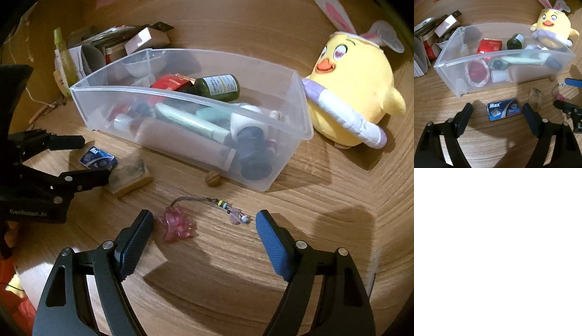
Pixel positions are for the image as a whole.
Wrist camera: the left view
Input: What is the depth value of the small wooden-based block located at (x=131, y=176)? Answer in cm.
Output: ~13.6 centimeters
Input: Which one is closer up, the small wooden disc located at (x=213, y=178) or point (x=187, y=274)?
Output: Point (x=187, y=274)
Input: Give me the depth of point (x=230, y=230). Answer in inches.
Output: ~4.6 inches
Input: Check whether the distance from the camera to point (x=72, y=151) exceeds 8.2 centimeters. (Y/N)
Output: Y
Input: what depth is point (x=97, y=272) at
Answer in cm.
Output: ~4.8 centimeters
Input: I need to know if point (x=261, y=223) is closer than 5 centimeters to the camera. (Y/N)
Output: N
